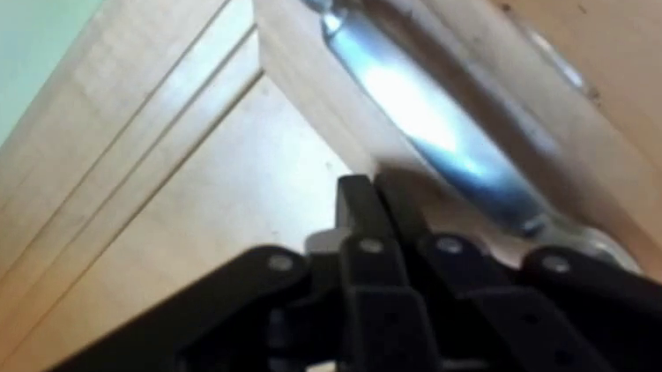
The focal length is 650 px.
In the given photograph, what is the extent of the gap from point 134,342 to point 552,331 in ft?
0.20

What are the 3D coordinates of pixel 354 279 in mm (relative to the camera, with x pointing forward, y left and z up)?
(116, -4, -17)

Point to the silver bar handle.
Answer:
[433, 121]

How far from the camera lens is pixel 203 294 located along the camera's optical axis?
0.11 m

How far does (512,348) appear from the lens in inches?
3.76

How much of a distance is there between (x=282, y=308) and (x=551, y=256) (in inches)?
2.05

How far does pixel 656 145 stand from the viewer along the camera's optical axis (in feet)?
1.10

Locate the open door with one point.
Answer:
(223,200)

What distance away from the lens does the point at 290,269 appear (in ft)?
0.40

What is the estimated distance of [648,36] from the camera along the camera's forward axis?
1.145 feet

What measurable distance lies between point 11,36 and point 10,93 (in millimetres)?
68

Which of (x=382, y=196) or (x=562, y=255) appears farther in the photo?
(x=382, y=196)

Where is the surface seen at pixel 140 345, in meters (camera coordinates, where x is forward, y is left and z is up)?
(0.095, 0.029, -0.024)

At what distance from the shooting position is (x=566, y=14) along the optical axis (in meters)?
0.35

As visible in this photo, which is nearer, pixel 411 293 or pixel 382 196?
pixel 411 293

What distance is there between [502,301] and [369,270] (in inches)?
0.99

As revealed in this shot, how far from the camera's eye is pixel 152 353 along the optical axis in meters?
0.09

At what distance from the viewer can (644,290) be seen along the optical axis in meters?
0.12

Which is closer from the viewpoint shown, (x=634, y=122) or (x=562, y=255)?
(x=562, y=255)
